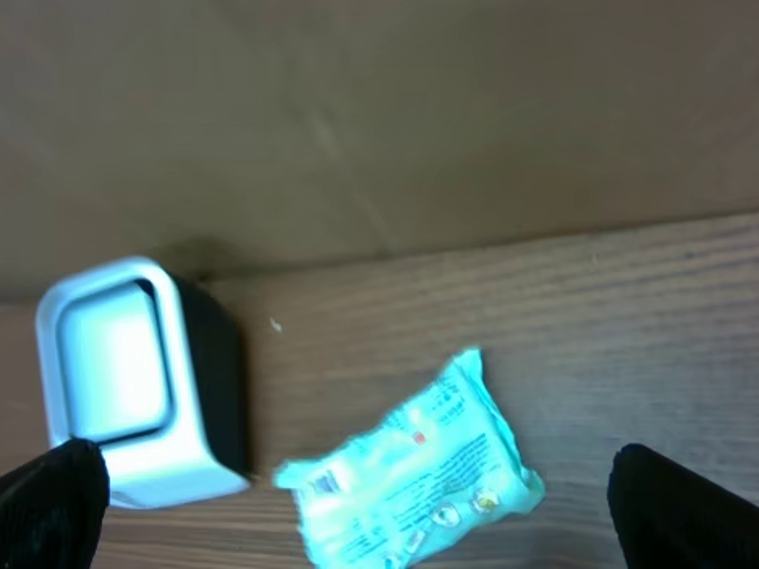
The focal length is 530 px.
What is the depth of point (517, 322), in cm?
28.8
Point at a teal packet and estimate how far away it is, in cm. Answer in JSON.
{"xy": [424, 479], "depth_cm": 24.7}
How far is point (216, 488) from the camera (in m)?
0.29
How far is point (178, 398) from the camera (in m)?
0.27
